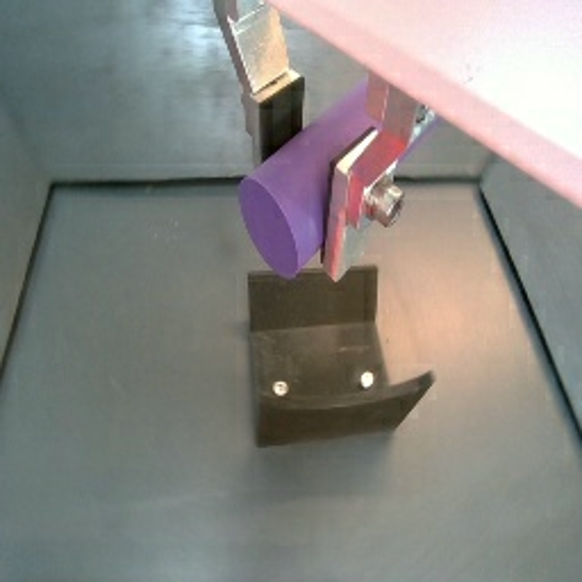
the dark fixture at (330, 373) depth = 31.2 cm
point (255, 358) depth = 31.2 cm
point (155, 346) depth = 31.4 cm
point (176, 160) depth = 38.8 cm
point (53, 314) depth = 31.7 cm
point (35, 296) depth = 32.3 cm
